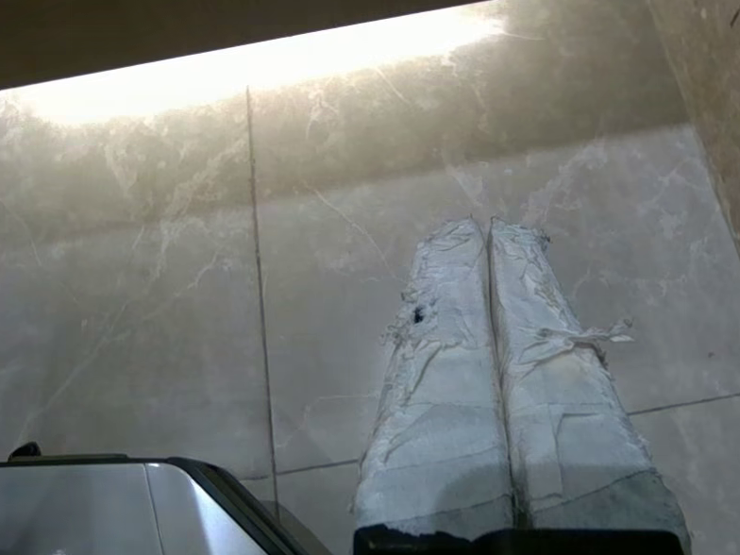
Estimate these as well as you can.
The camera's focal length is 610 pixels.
Question: I want to know how far the point at (708, 516) is from the point at (579, 54).
A: 125.2 cm B: 56.5 cm C: 186.4 cm D: 84.1 cm
Answer: B

Question: please estimate depth for the point at (114, 97)
A: 141.0 cm B: 83.2 cm
Answer: B

Question: For this image, determine the depth of the point at (276, 109).
A: 79.5 cm B: 36.7 cm
Answer: A

Question: checking depth order, the point at (708, 516) or the point at (579, 54) nearer the camera?
A: the point at (579, 54) B: the point at (708, 516)
Answer: B

Question: Need depth of the point at (211, 350) from the camera.
A: 50.3 cm B: 99.8 cm C: 35.7 cm D: 70.8 cm
Answer: D

Question: Estimate the camera's range to the point at (95, 259).
A: 117.0 cm B: 75.2 cm
Answer: B

Question: The point at (608, 208) closer than 100 cm to the lens?
A: No B: Yes
Answer: B

